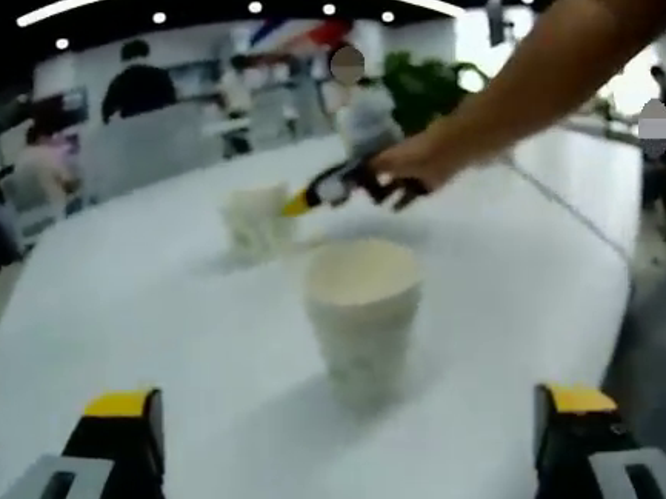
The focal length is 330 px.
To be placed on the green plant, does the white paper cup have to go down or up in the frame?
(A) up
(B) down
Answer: A
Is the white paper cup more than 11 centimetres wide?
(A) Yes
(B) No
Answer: B
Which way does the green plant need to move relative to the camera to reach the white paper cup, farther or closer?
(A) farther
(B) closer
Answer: B
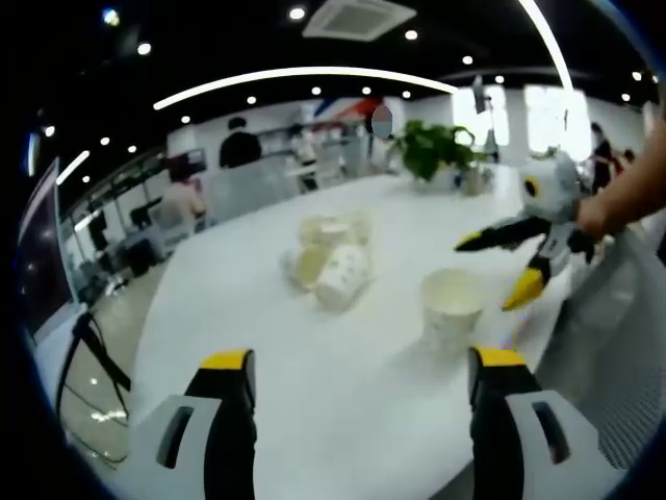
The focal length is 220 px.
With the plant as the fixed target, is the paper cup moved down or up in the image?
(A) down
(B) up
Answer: B
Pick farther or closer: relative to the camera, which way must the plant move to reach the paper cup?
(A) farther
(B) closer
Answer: B
